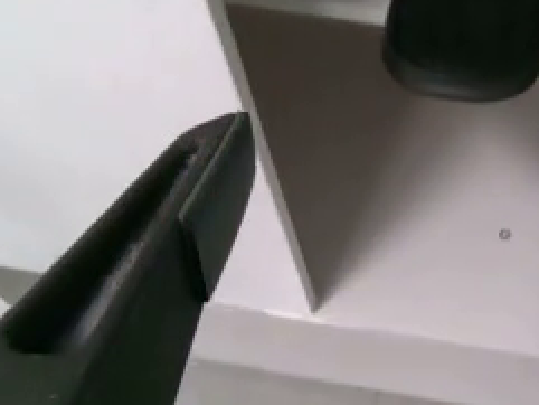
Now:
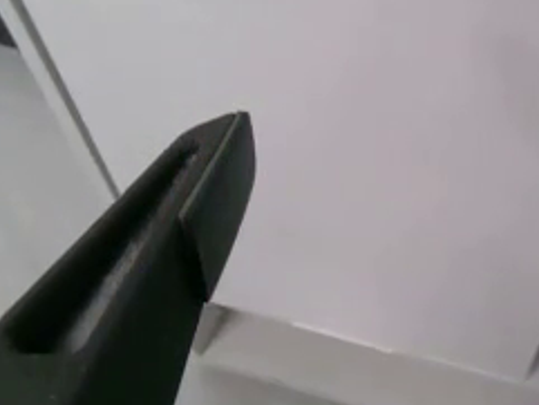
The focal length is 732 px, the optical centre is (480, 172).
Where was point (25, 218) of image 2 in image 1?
out of view
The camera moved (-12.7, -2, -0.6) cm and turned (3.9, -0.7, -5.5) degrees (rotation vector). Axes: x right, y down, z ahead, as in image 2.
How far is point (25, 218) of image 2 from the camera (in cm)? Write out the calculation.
Same point in image 1: out of view, so can't triangulate
Depth ≈ 63.1 cm
